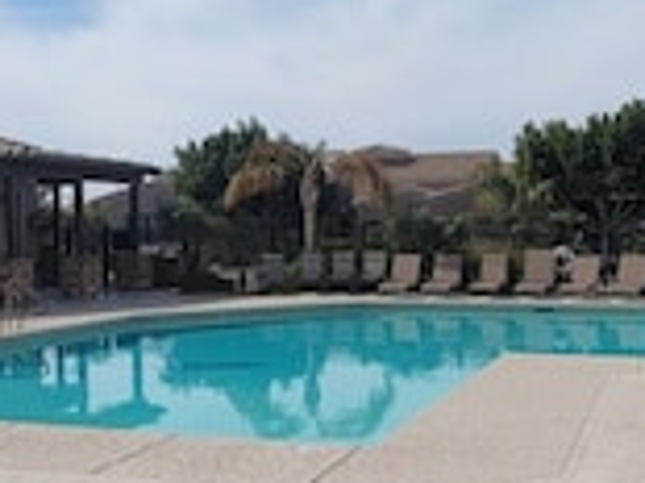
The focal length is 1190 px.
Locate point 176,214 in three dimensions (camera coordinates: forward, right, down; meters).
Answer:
(27.06, -3.39, -0.60)

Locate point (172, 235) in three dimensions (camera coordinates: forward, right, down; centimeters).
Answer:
(2743, -353, -13)

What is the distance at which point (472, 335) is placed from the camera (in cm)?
1918

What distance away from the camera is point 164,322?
19.5 meters

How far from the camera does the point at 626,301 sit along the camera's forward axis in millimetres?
22897

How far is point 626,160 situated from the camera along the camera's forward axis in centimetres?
3544

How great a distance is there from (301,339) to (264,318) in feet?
7.12

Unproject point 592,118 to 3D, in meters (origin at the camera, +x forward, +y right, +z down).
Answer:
(35.61, 7.83, -3.56)

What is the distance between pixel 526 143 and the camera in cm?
3578

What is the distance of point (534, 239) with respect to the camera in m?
27.5

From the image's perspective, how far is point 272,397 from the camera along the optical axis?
1377cm

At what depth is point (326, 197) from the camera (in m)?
33.2

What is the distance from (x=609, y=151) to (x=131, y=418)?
84.1 feet

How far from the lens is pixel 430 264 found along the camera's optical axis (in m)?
25.3
